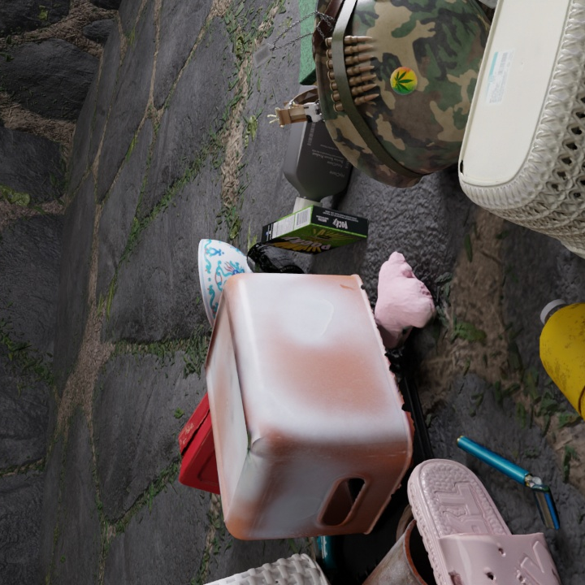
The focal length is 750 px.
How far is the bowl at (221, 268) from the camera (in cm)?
117.0
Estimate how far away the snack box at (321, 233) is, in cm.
97.8
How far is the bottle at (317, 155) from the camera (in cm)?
99.5
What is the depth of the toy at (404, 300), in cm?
80.0
